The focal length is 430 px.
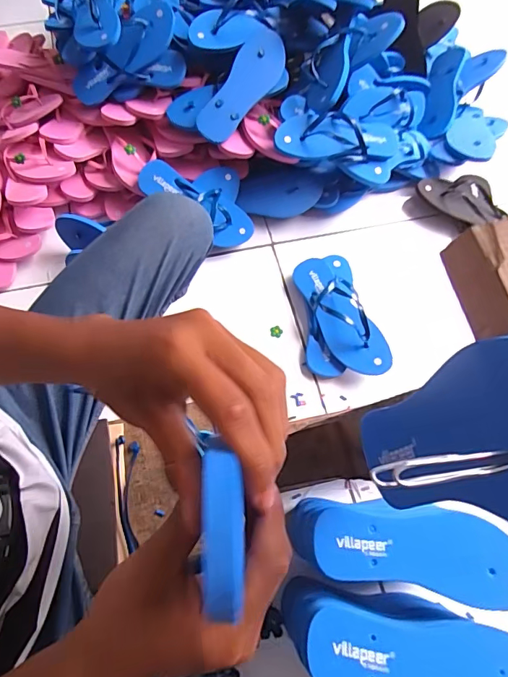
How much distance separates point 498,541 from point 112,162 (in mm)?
826

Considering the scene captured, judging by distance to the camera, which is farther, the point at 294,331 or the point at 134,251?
the point at 294,331

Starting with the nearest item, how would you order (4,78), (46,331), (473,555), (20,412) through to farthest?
(46,331) → (20,412) → (473,555) → (4,78)

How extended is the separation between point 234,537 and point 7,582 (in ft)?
1.043

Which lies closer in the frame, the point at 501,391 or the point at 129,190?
the point at 501,391

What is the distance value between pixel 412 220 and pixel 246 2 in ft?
1.794

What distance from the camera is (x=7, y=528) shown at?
0.377 meters

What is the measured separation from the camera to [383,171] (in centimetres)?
80.4

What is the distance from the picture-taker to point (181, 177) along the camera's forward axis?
77.6cm

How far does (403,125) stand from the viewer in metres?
0.904

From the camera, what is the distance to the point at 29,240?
2.468 ft

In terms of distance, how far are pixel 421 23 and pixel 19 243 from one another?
98.5 centimetres

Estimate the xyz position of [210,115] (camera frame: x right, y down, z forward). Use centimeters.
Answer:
(-8.4, -42.1, 74.9)

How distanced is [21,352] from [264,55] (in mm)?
730

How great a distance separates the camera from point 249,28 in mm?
734

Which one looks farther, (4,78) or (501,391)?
(4,78)

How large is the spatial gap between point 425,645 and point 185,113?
841 millimetres

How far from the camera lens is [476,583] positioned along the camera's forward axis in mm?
545

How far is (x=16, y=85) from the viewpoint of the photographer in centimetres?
81.5

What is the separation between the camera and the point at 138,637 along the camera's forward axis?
0.226m

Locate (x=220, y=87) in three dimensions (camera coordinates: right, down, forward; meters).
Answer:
(-0.064, -0.475, 0.745)

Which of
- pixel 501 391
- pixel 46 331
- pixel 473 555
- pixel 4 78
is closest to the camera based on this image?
pixel 501 391

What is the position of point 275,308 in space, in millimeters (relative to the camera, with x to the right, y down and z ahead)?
(35, -68, 834)
